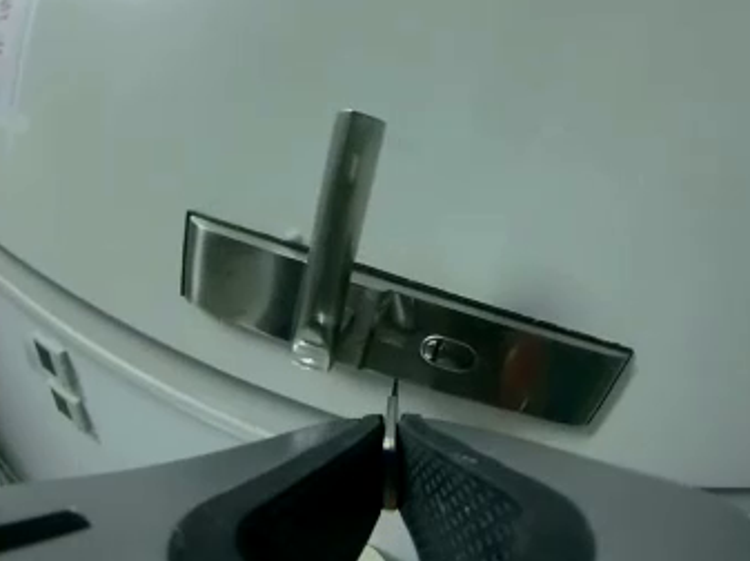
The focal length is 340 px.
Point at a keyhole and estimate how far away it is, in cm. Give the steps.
Pixel: (446, 350)
Edge pixels: (419, 347), (475, 361)
Apparent span = √((475 - 419)² + (361 - 347)²) = 58 px
True span ≈ 3.9 cm
Depth = focal length × true span / apparent span = 340 × 3.9 / 58 = 22.9 cm
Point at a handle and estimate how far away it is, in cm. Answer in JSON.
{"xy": [339, 221], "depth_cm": 14.3}
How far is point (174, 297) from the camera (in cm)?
24.7
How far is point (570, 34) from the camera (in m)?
0.16
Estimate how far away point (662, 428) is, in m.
0.23
